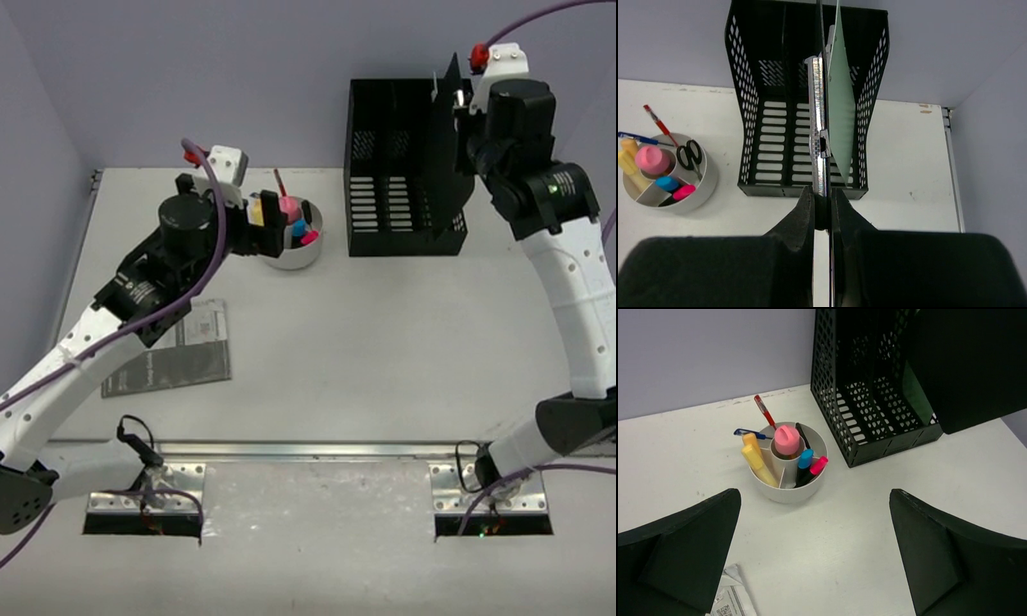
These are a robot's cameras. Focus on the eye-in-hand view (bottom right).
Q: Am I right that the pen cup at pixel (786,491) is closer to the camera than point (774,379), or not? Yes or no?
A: yes
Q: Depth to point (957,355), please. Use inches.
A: 15.4in
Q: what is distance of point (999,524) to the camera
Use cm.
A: 53.5cm
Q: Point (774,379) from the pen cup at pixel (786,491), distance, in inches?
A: 13.1in
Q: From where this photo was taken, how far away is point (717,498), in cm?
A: 12.3cm
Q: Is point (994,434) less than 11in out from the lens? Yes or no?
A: no
